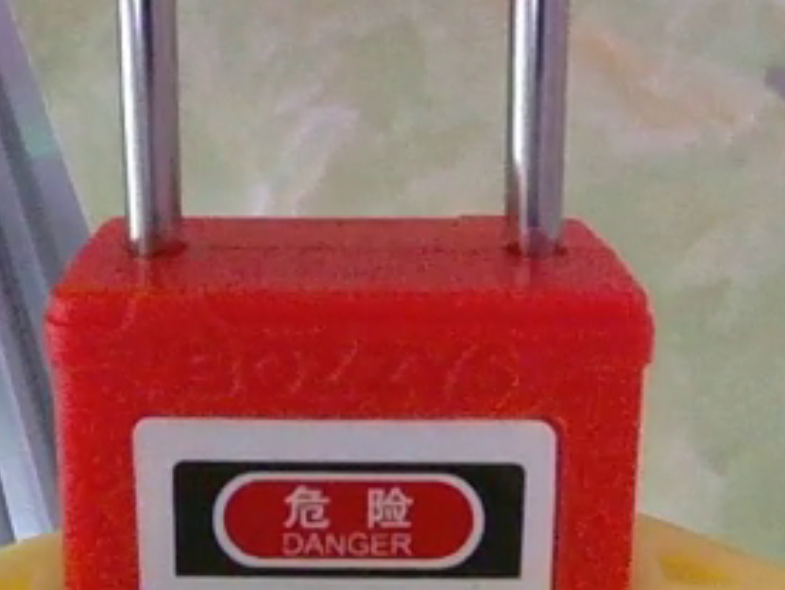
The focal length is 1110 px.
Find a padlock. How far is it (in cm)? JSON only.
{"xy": [349, 432], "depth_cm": 6.9}
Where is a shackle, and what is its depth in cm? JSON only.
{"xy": [154, 219], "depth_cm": 7.6}
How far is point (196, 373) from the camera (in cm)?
6.9
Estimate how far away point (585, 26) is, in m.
0.29
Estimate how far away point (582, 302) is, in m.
0.07
